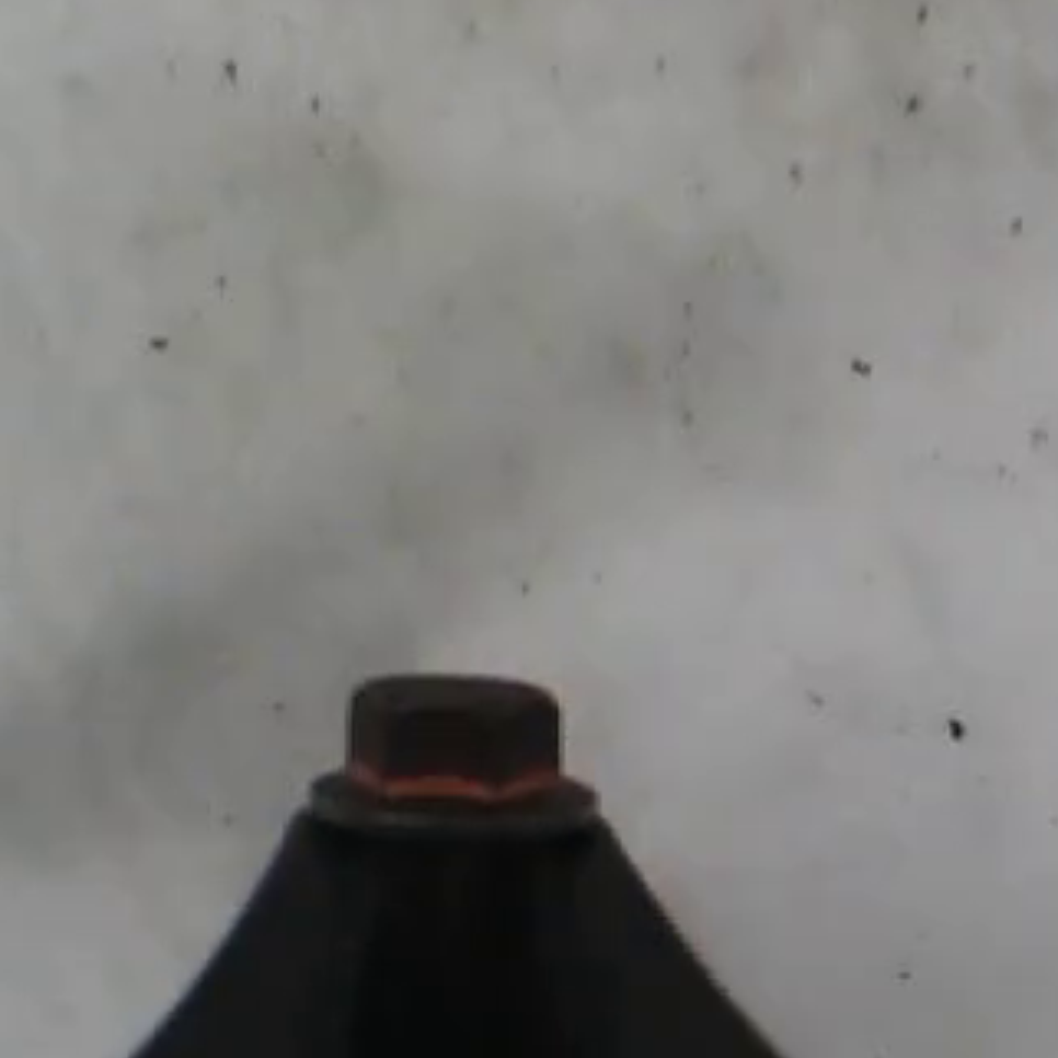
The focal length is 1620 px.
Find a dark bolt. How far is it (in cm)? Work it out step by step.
Pixel: (458, 734)
Opposite edges: (346, 725), (559, 737)
Size in pixels = sqrt((559 - 346)^2 + (737 - 725)^2) = 213 px
Actual size ≈ 1.5 cm
Depth = focal length * actual size / size in pixels = 1620 * 1.5 / 213 = 11.4 cm
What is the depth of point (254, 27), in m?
0.156
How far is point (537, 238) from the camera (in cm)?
16.0
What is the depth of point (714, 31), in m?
0.164
